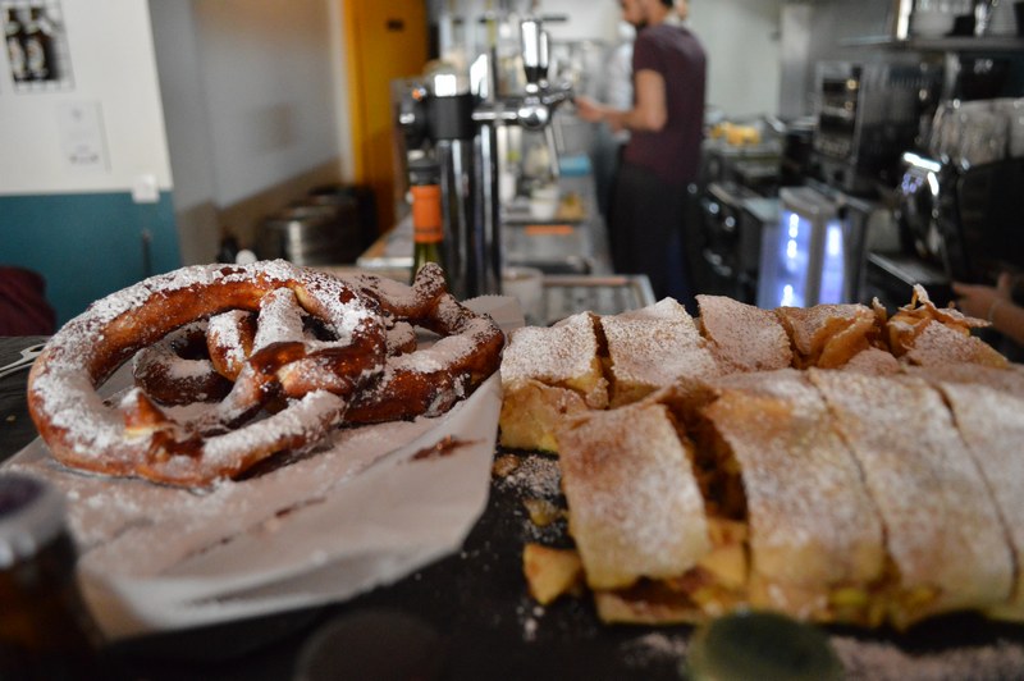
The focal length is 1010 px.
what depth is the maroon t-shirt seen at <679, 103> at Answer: 3.431 m
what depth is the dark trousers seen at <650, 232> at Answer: 3.680 m
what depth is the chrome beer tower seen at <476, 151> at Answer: 1.845 m
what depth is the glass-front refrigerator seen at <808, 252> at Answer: 3.298 m
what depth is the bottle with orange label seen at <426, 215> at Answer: 1.738 m
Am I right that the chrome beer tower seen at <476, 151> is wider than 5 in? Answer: Yes
